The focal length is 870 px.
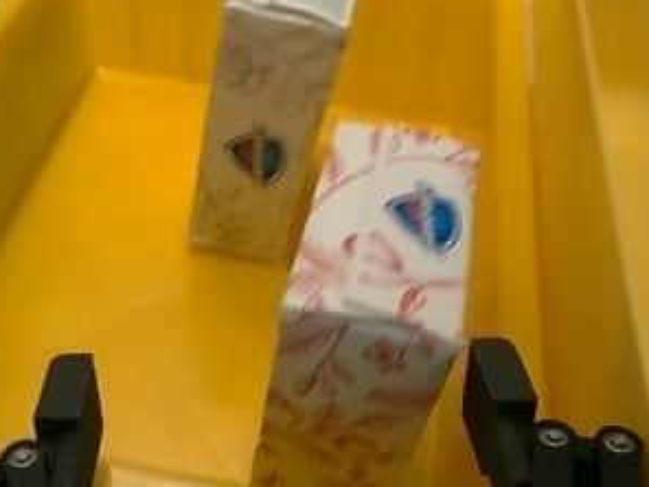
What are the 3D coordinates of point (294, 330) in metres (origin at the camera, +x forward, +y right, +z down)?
(0.161, -0.006, 0.016)

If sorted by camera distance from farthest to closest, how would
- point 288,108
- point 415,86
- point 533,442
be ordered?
1. point 415,86
2. point 288,108
3. point 533,442

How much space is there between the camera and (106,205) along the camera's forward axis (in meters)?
0.315

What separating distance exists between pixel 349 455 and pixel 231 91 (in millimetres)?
113

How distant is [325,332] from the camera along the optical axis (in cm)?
16.0

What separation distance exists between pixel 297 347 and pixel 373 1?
0.199m

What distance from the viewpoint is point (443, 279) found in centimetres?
16.4

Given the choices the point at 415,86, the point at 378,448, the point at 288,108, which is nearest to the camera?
the point at 378,448

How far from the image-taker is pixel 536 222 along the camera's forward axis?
23.5cm

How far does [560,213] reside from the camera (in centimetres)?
21.0

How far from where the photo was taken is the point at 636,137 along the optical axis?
381 millimetres

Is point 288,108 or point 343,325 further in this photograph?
point 288,108

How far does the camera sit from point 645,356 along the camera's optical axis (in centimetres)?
16.0

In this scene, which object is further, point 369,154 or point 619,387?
point 369,154

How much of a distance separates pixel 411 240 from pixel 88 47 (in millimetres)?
235

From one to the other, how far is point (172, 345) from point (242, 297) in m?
0.030

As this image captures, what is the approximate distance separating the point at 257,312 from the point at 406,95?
0.404 feet

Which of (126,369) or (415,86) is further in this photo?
(415,86)

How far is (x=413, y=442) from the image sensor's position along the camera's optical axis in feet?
0.595

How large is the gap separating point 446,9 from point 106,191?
14.5 centimetres

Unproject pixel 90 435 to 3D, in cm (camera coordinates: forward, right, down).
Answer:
(15.6, -4.3, 3.6)

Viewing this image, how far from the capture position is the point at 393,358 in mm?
162

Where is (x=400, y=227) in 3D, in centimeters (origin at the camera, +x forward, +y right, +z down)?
(17.2, 1.5, -0.3)
